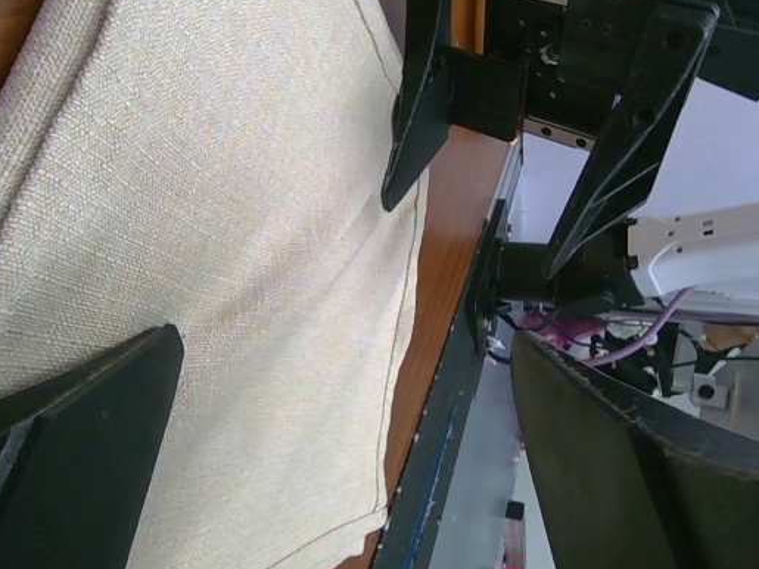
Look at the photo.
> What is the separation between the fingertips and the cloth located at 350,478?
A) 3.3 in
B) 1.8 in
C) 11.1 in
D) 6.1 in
D)
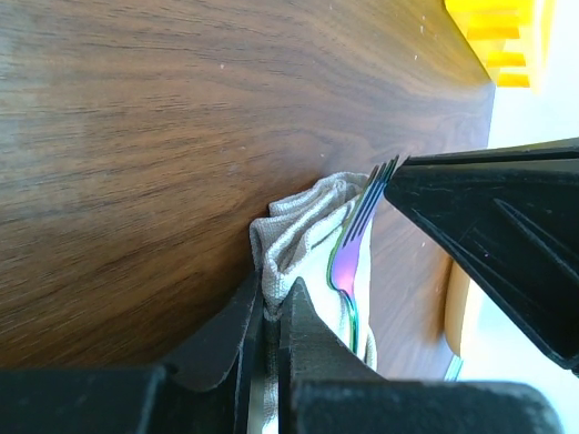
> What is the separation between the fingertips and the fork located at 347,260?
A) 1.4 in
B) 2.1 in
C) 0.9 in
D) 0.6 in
A)
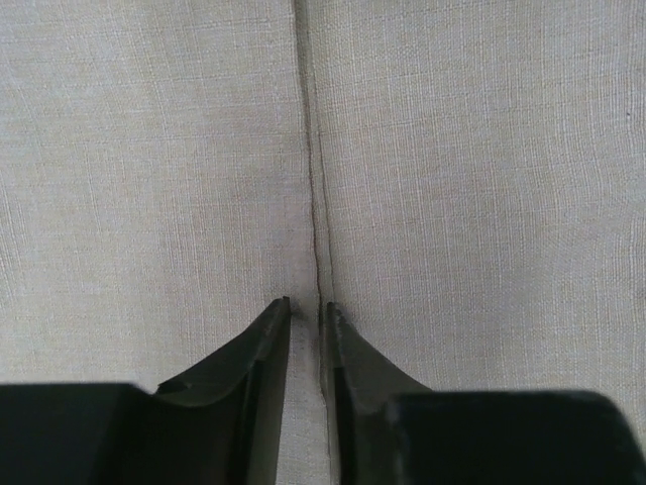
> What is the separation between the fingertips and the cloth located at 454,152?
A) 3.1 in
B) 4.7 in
A)
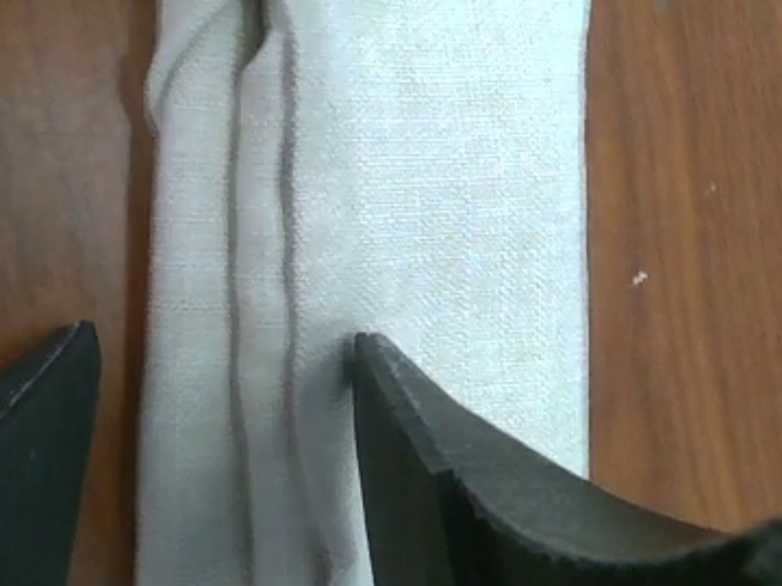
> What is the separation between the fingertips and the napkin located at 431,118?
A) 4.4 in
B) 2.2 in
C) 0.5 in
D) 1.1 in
B)
